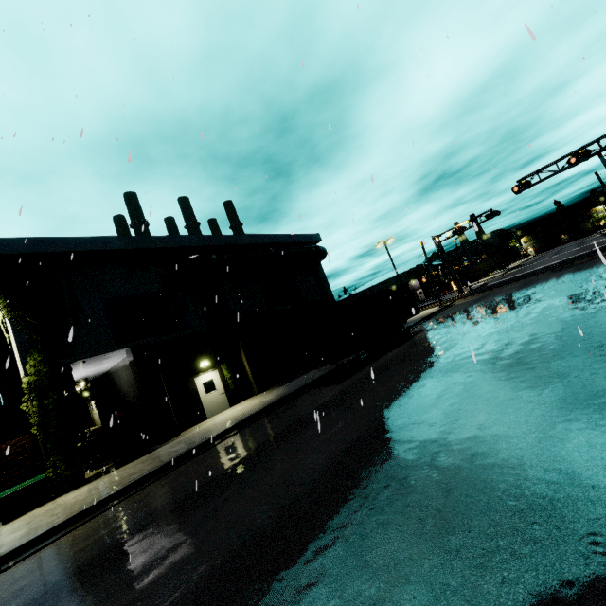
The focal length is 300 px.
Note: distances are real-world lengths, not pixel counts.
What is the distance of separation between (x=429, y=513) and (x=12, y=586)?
28.6ft

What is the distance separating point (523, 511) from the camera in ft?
11.3

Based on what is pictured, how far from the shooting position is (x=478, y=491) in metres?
4.03

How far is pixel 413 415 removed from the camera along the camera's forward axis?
7.38 m

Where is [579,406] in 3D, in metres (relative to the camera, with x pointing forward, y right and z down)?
(5.10, 4.65, 1.75)

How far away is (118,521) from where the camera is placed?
25.4 ft

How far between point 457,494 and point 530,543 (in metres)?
1.11

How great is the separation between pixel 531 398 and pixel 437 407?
6.29 feet

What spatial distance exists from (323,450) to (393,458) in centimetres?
212

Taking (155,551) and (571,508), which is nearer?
(571,508)

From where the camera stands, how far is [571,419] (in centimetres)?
482

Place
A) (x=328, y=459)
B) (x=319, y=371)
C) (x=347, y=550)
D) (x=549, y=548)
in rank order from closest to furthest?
(x=549, y=548), (x=347, y=550), (x=328, y=459), (x=319, y=371)

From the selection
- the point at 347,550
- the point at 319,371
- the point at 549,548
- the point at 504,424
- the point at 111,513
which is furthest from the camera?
the point at 319,371

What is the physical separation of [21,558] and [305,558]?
8422mm

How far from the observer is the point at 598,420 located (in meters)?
4.54

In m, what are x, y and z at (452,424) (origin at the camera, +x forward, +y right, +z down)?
(6.16, 3.03, 2.47)

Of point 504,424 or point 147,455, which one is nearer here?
point 504,424

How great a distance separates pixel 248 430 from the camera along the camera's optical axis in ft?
39.6

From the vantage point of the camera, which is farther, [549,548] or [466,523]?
[466,523]

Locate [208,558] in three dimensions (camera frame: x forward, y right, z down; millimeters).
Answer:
(4805, -1494, 4046)

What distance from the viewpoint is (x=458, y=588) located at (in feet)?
9.45

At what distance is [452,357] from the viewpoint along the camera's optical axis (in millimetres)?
11398

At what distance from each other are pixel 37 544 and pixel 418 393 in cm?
1108
